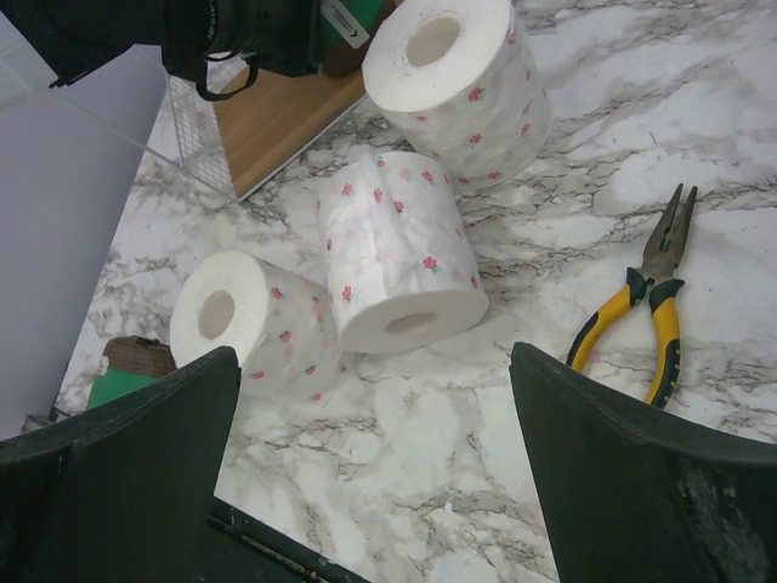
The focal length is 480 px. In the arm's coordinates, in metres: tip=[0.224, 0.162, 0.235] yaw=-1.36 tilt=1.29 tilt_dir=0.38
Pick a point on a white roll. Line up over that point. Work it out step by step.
White roll: pixel (452, 78)
Spot straight below the gripper: (550, 422)
Offset right in the picture ≈ -0.005 m
Offset up in the picture ≈ 0.205 m
Picture right, in the arm's axes = (cos(yaw), sin(yaw)) = (cos(-1.36), sin(-1.36)) = (0.209, -0.978)
Picture up, in the arm's axes = (-sin(yaw), cos(yaw)) = (0.978, 0.209)
Move = offset right · picture right + offset up · picture up = -0.005 · (0.209, -0.978) + 0.205 · (0.978, 0.209) = (0.199, 0.048) m
Target = tip + move = (0.224, 0.162) + (0.199, 0.048) = (0.423, 0.210) m
Length of the move = √(0.199² + 0.048²) = 0.205 m
Lined up before the move (within 0.02 m)? 0.205 ≥ 0.02, so no
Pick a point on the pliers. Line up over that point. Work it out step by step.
Pliers: pixel (664, 248)
Spot straight below the gripper: (550, 422)
Offset right in the picture ≈ 0.092 m
Offset up in the picture ≈ 0.103 m
Picture right, in the arm's axes = (cos(yaw), sin(yaw)) = (cos(-1.36), sin(-1.36)) = (0.209, -0.978)
Picture up, in the arm's axes = (-sin(yaw), cos(yaw)) = (0.978, 0.209)
Move = offset right · picture right + offset up · picture up = 0.092 · (0.209, -0.978) + 0.103 · (0.978, 0.209) = (0.120, -0.068) m
Target = tip + move = (0.224, 0.162) + (0.120, -0.068) = (0.344, 0.094) m
Length of the move = √(0.120² + (-0.068)²) = 0.138 m
Lined up before the move (within 0.02 m)? 0.138 ≥ 0.02, so no
